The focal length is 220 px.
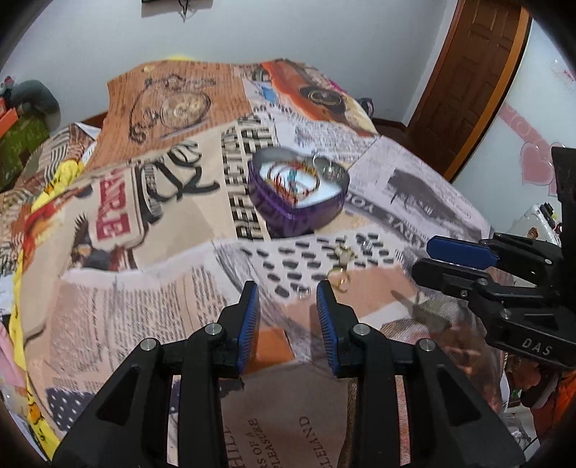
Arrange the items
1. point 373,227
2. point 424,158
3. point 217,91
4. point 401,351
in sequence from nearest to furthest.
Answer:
point 401,351, point 373,227, point 217,91, point 424,158

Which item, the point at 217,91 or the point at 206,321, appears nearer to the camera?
the point at 206,321

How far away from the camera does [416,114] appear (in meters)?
1.688

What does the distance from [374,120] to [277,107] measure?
5.835 ft

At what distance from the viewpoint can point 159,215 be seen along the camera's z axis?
0.197m

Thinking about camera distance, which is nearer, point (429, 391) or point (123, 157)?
point (429, 391)

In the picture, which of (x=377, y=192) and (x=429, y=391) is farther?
(x=377, y=192)

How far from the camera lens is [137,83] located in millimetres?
377

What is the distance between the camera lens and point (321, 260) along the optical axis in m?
0.175

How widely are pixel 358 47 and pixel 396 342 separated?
1.824 m

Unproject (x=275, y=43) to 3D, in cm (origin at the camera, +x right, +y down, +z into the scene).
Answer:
(-8.5, -118.4, 101.7)

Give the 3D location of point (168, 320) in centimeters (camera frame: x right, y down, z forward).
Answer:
(-8.5, 6.3, 13.1)

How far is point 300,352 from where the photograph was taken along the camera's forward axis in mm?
121

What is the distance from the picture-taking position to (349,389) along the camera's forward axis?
101 mm

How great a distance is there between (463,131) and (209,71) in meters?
1.870

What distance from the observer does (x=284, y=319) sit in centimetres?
13.5

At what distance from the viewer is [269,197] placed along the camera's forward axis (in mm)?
182

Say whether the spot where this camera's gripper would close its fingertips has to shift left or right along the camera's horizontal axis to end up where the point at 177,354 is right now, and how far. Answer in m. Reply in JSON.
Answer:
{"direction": "left", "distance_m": 0.042}

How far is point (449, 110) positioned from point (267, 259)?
6.933 ft

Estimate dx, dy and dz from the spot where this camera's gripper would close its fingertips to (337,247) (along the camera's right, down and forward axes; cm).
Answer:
(4.3, -2.1, 6.1)

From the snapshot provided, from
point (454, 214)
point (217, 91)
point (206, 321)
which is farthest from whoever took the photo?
point (217, 91)

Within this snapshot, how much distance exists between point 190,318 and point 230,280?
39 mm

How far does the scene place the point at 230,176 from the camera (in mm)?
229

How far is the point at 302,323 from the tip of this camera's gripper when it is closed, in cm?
2.7

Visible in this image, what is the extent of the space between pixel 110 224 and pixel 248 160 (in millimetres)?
173

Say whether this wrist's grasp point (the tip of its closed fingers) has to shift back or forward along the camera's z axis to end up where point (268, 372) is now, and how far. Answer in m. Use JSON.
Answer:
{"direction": "back", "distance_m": 0.023}

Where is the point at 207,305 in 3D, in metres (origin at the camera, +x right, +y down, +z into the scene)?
(-0.054, 0.049, 0.135)
